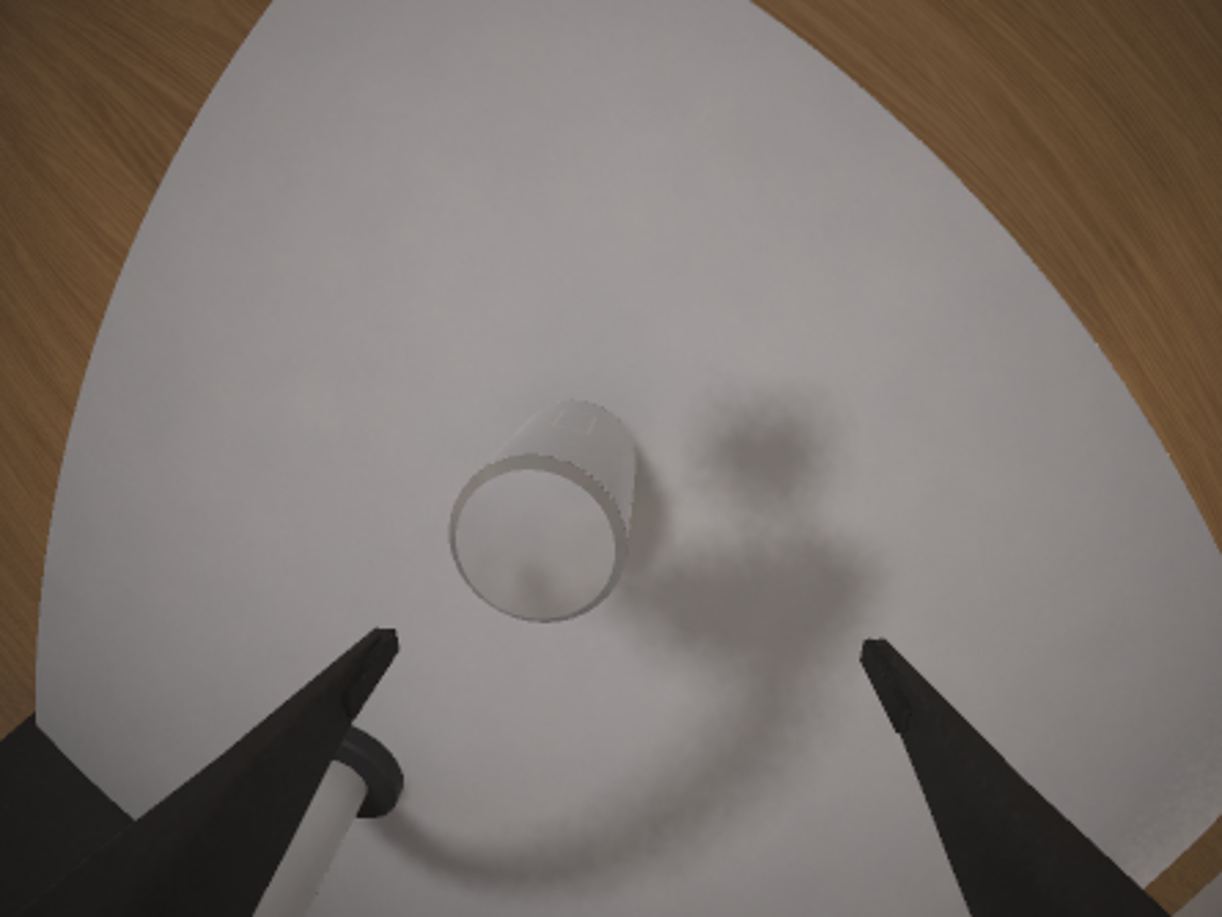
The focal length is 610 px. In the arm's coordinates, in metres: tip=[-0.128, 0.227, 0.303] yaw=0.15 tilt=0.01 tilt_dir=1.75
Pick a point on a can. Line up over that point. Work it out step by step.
Can: pixel (547, 514)
Going straight down, the gripper lands at: (643, 429)
Gap right in the picture ≈ -0.031 m
Gap up in the picture ≈ -0.003 m
Picture right, in the arm's axes = (cos(yaw), sin(yaw)) = (cos(0.15), sin(0.15)) = (0.989, 0.149)
Picture up, in the arm's axes = (-sin(yaw), cos(yaw)) = (-0.149, 0.989)
Move = gap right × picture right + gap up × picture up = -0.031 × (0.989, 0.149) + (-0.003) × (-0.149, 0.989) = (-0.030, -0.008) m
Goal = tip + move = (-0.128, 0.227) + (-0.030, -0.008) = (-0.158, 0.219) m
Distance to move = √((-0.030)² + (-0.008)²) = 0.031 m
Lined up to begin with (within 0.02 m)? 0.031 ≥ 0.02, so no
